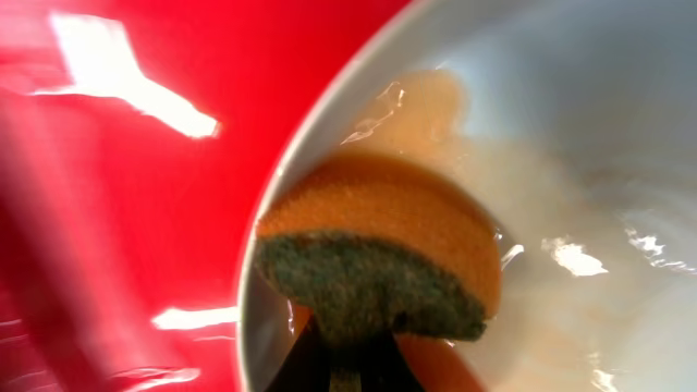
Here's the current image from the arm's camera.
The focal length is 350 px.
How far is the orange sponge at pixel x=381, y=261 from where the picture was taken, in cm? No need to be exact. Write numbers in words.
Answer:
eight centimetres
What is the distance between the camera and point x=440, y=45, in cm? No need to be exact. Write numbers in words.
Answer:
eight centimetres
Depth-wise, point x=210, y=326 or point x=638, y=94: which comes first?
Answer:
point x=638, y=94
